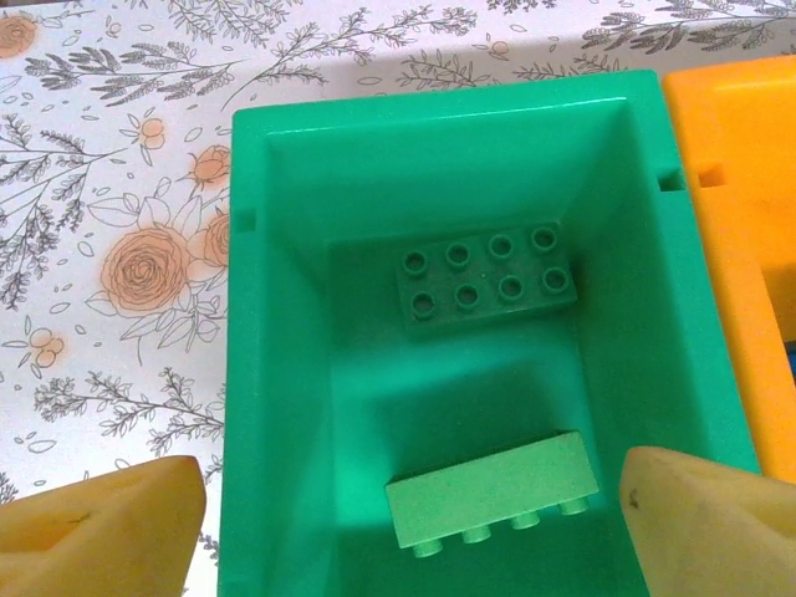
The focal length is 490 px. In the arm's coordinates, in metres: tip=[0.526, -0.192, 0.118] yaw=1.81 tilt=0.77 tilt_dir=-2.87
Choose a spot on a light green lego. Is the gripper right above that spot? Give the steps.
Light green lego: pixel (488, 508)
Going straight down, the gripper lands at: (417, 470)
Offset right in the picture: about 0.021 m
Offset up in the picture: about -0.010 m
Picture right, in the arm's axes = (cos(yaw), sin(yaw)) = (cos(1.81), sin(1.81)) = (-0.237, 0.972)
Picture up, in the arm's axes = (-sin(yaw), cos(yaw)) = (-0.972, -0.237)
Move = offset right * picture right + offset up * picture up = 0.021 * (-0.237, 0.972) + (-0.010) * (-0.972, -0.237) = (0.005, 0.023) m
New position = tip + move = (0.526, -0.192) + (0.005, 0.023) = (0.531, -0.169) m
Distance to move = sqrt(0.005^2 + 0.023^2) = 0.024 m
Lined up (within 0.02 m)? 0.024 >= 0.02, so no
